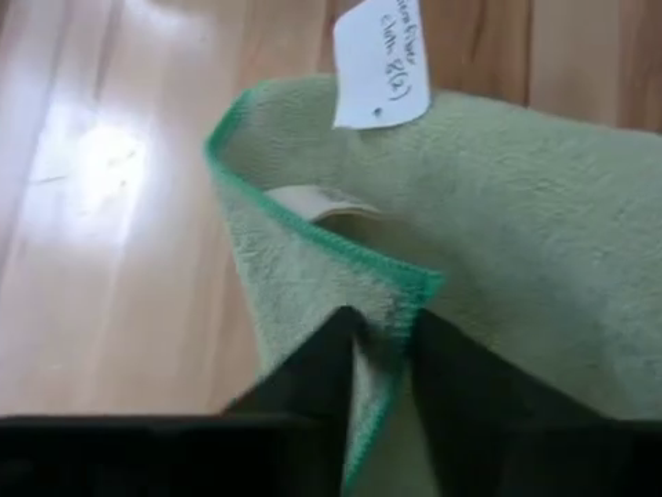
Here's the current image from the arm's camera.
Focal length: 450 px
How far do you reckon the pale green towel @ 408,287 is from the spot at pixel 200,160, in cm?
about 14.1 centimeters

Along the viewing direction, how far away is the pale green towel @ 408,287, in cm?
about 10.9 centimeters

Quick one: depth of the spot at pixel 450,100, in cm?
about 15.0 centimeters

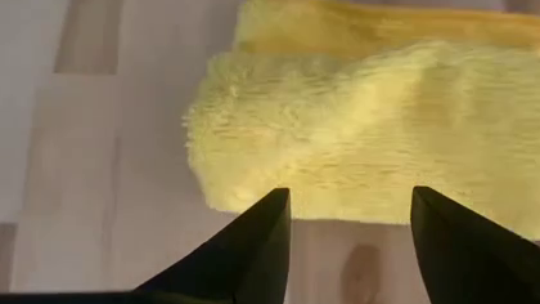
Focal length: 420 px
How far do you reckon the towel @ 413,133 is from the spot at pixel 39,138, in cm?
about 16.7 centimeters

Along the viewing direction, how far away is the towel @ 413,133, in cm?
about 13.9 centimeters

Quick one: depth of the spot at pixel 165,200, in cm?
about 18.9 centimeters

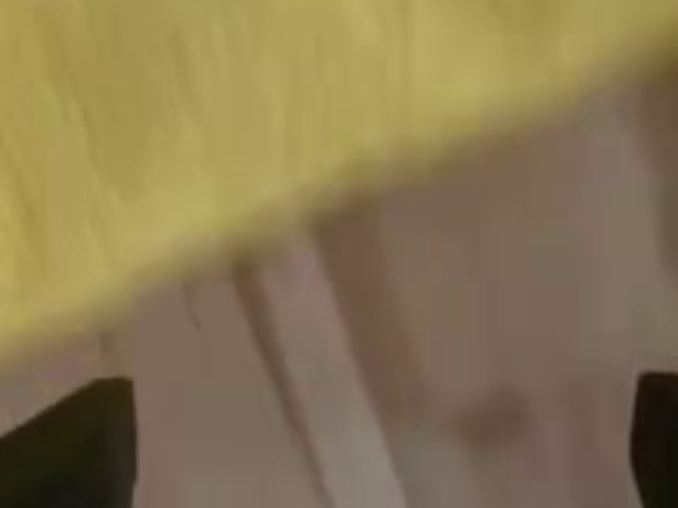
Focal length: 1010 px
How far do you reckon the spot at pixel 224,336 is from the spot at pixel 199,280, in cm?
about 0.9 centimeters

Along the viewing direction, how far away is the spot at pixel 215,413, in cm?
about 14.1 centimeters

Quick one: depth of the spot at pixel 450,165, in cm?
about 13.1 centimeters

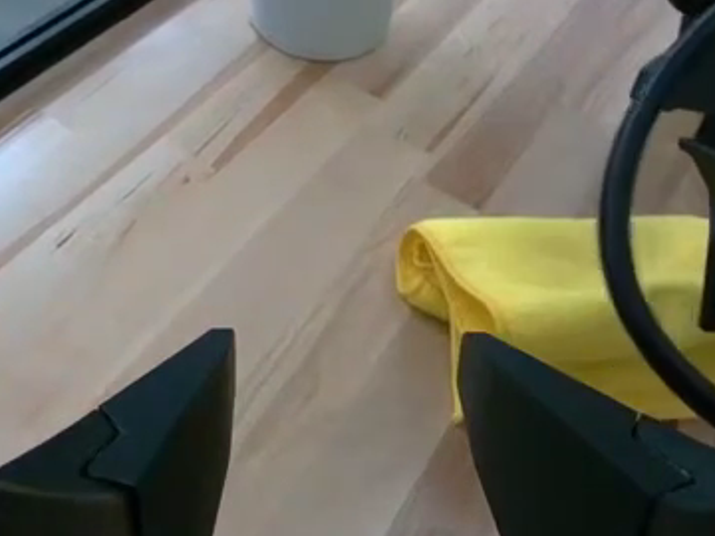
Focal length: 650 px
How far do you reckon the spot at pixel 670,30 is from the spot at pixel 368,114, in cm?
about 26.5 centimeters

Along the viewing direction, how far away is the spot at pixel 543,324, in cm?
about 27.7 centimeters

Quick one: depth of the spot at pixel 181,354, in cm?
about 9.1 centimeters

